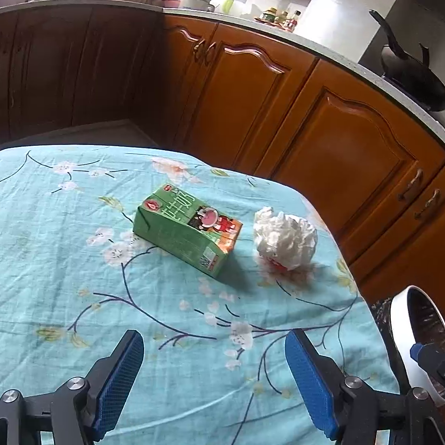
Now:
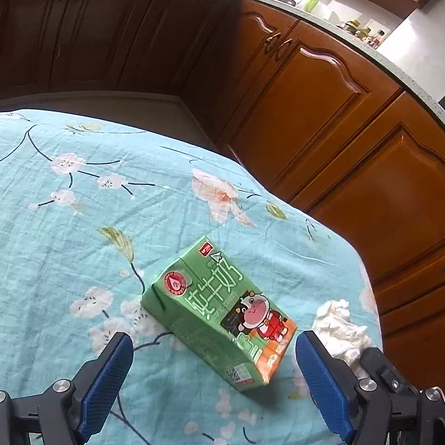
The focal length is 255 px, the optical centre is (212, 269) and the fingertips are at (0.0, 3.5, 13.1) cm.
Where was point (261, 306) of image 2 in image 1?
[212, 214]
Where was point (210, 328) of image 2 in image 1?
[181, 225]
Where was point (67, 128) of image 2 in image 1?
[54, 149]
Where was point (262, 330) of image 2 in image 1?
[216, 228]
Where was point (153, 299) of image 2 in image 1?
[140, 220]
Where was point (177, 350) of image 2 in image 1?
[163, 256]
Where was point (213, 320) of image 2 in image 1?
[181, 222]
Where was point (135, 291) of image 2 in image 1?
[128, 226]
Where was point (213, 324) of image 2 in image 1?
[180, 224]
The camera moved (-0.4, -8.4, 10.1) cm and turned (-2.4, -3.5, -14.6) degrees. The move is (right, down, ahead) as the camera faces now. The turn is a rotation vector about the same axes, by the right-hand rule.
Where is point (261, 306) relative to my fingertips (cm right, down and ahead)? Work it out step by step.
In image 1: (212, 214)
Lens distortion: small
With the camera's turn undone = (212, 214) rotated by (2.4, 3.5, 14.6) degrees = (243, 206)
Disparity in y = 206 - 306 = -100 px
Pixels from centre = 206 - 269 = -63 px
Depth = (focal length × move down - pixels from centre × move ahead) / disparity = (255 × (-8.4) - (-63) × 10.1) / (-100) = (-2142 - (-636.3)) / (-100) = -1505.7 / (-100) = 15.1 cm
Right of the camera = (x - centre x) × depth / focal length = (261 - 212) × 15.1 / 255 = 2.9 cm
Down from the camera = (y - centre y) × depth / focal length = (306 - 269) × 15.1 / 255 = 2.2 cm
Offset = (right, down, depth) - fingertips = (2.9, 2.2, 15.1) - (0.0, 3.5, 13.1) = (2.9, -1.3, 2.0) cm
Would the fingertips close on that exact spot? no
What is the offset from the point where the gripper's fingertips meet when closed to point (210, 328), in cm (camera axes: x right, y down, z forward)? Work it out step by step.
In image 1: (181, 225)
Lens distortion: small
With the camera's turn undone = (181, 225) rotated by (2.4, 3.5, 14.6) degrees = (210, 210)
Disparity in y = 210 - 328 = -118 px
Pixels from centre = 210 - 269 = -59 px
Depth = (focal length × move down - pixels from centre × move ahead) / disparity = (255 × (-8.4) - (-59) × 10.1) / (-118) = (-2142 - (-595.9)) / (-118) = -1546.1 / (-118) = 13.1 cm
Right of the camera = (x - centre x) × depth / focal length = (210 - 212) × 13.1 / 255 = -0.1 cm
Down from the camera = (y - centre y) × depth / focal length = (328 - 269) × 13.1 / 255 = 3.0 cm
Offset = (right, down, depth) - fingertips = (-0.1, 3.0, 13.1) - (0.0, 3.5, 13.1) = (-0.1, -0.5, 0.0) cm
Would the fingertips close on that exact spot? yes
